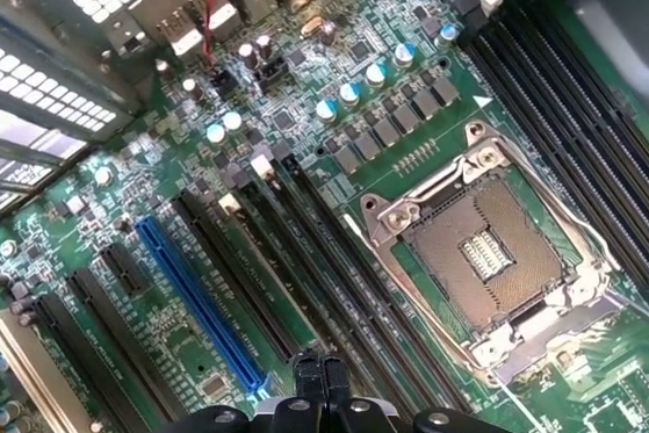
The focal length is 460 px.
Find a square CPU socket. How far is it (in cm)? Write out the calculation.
Location: (480, 245)
Edge pixels: (448, 201), (525, 306)
Size in the image = sqrt((525 - 448)^2 + (306 - 201)^2) = 130 px
True size: about 5.6 cm
Distance = focal length * true size / size in the image = 460 * 5.6 / 130 = 19.8 cm
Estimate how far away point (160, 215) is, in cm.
21.2
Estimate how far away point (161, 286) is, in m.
0.21
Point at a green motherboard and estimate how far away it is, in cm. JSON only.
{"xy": [583, 398], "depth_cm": 19.7}
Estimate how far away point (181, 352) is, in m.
0.21
